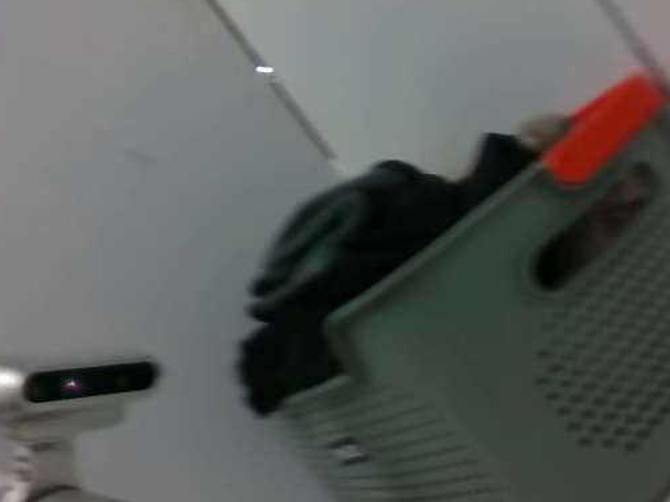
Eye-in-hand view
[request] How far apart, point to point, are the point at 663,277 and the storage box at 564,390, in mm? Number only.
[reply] 101
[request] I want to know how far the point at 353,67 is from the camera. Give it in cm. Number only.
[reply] 73.8
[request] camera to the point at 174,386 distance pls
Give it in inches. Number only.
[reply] 30.3
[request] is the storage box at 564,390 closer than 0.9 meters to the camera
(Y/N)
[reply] Y.
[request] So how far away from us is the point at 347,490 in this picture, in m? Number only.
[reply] 0.624
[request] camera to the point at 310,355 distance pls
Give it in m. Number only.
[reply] 0.558
